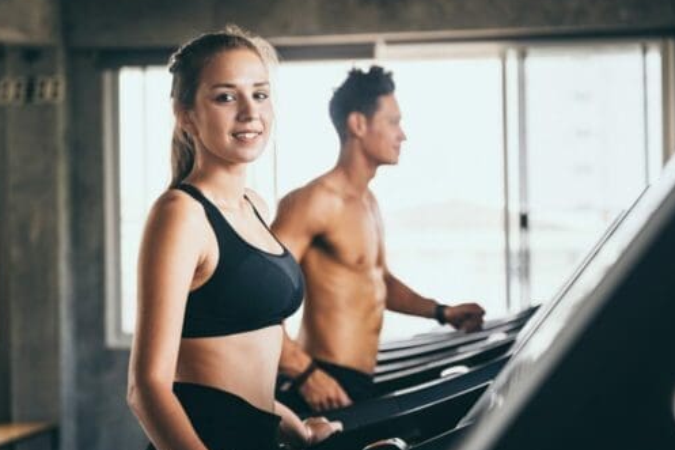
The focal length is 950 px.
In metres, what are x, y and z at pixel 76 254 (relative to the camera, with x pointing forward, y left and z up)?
(5.40, 1.49, -0.17)

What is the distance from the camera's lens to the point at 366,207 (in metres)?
2.83

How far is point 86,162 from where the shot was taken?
212 inches

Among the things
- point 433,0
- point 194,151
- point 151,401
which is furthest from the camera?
point 433,0

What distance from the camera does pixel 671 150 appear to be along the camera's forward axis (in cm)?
500

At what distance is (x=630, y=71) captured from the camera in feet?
16.8

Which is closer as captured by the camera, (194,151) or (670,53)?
(194,151)

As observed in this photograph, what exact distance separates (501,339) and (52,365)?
3616 millimetres

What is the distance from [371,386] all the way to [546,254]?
2936 millimetres

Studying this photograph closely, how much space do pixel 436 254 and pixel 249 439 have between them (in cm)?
431

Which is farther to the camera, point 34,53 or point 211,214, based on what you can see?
point 34,53

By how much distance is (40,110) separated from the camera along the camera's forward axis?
17.3ft

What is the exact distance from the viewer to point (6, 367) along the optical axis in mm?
5458

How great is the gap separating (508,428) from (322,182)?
2.38 m

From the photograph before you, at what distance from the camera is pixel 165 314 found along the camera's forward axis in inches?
44.4

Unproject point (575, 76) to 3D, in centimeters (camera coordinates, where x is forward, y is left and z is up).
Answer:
(520, -130, 81)

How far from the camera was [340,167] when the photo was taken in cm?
281

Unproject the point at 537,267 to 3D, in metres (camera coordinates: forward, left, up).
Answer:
(5.24, -1.10, -0.23)

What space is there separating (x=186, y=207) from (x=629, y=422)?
36.7 inches

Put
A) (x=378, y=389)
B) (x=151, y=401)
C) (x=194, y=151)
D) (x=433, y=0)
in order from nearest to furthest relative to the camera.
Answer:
(x=151, y=401) → (x=194, y=151) → (x=378, y=389) → (x=433, y=0)

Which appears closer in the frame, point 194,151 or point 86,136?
point 194,151

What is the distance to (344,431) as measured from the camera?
1520mm

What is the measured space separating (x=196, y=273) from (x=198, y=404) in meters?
0.18
